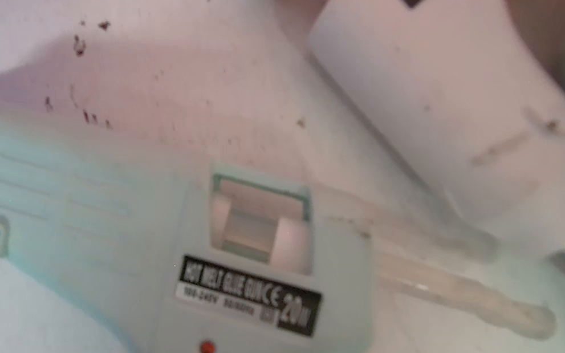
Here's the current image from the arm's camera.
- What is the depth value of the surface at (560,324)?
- 4.3 in.
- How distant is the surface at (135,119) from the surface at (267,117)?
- 1.5 in.
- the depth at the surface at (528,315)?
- 4.3 in.
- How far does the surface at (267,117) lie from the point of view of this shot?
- 4.3 in.
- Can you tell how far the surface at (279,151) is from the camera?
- 4.3 in.
